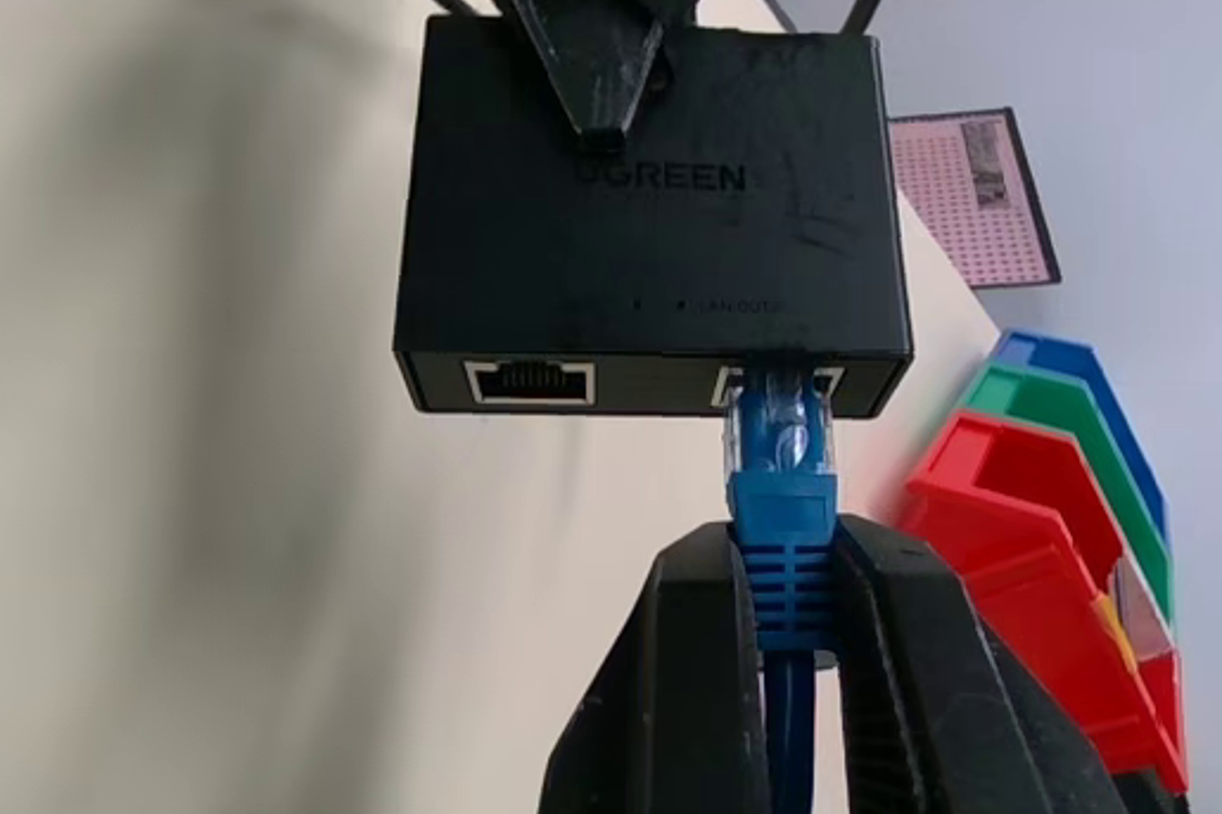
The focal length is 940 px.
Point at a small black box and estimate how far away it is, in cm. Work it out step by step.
Position in the image: (575, 281)
Opposite edges: (410, 213), (898, 235)
Span in the image = sqrt((898 - 410)^2 + (235 - 213)^2) = 488 px
Physical span: about 6.0 cm
Depth = focal length * physical span / span in the image = 940 * 6.0 / 488 = 11.6 cm
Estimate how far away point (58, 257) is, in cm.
17.6
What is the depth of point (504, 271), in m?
0.11
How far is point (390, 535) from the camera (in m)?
0.22
